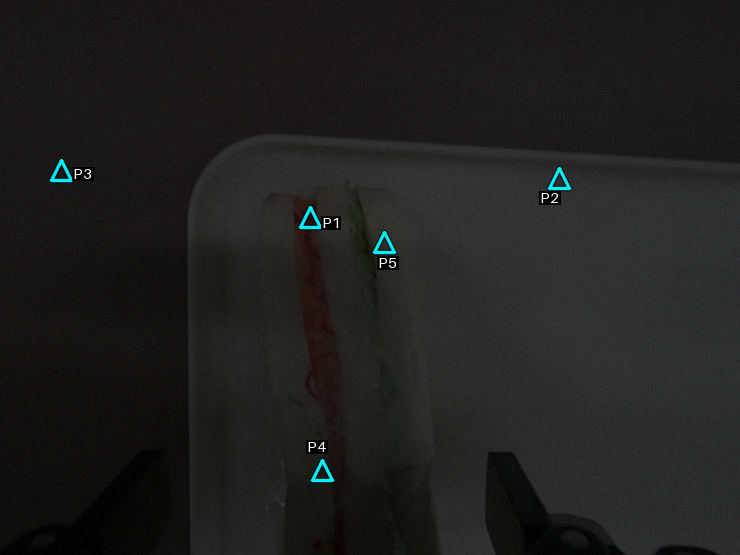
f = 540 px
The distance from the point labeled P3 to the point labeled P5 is 0.139 metres.
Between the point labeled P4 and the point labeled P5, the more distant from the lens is the point labeled P5.
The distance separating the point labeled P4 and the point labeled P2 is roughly 0.136 metres.
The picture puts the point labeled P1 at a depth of 0.197 metres.
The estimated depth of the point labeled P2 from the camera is 0.204 metres.
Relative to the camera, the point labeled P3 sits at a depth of 0.222 metres.
